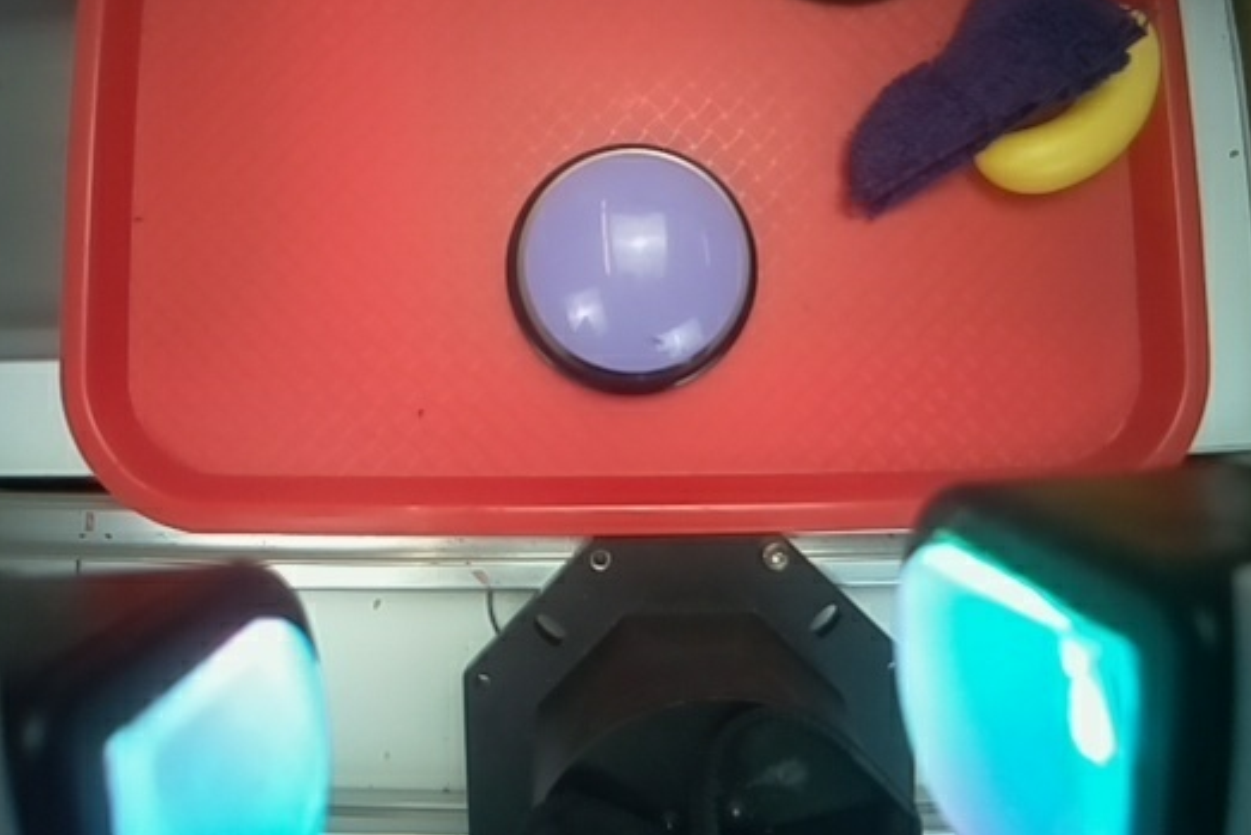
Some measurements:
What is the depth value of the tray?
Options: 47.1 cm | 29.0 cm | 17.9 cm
29.0 cm

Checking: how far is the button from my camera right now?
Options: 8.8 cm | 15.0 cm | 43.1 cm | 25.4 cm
25.4 cm

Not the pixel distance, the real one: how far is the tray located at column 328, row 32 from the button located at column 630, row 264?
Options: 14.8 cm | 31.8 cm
14.8 cm

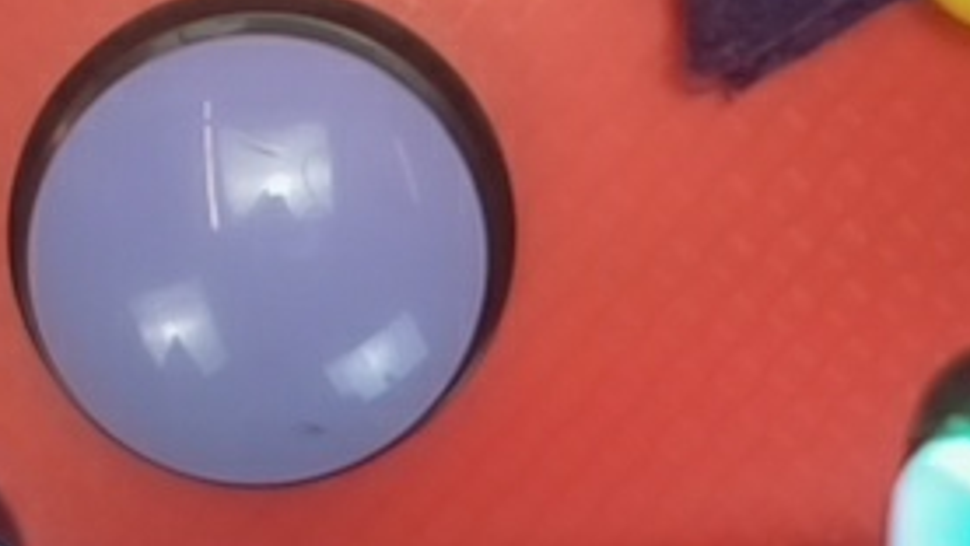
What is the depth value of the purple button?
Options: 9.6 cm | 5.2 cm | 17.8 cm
17.8 cm

